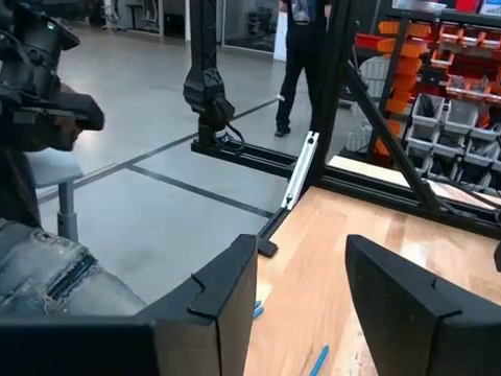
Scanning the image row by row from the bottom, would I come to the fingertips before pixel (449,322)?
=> No.
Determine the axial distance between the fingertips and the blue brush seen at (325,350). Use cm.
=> Along the tool axis, the blue brush seen at (325,350) sits beyond the tool tip by 16.8 centimeters.
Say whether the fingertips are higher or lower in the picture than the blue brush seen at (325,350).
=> In the picture, the fingertips appear higher than the blue brush seen at (325,350).
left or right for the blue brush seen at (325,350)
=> To line up with the blue brush seen at (325,350), the gripper must shift right.
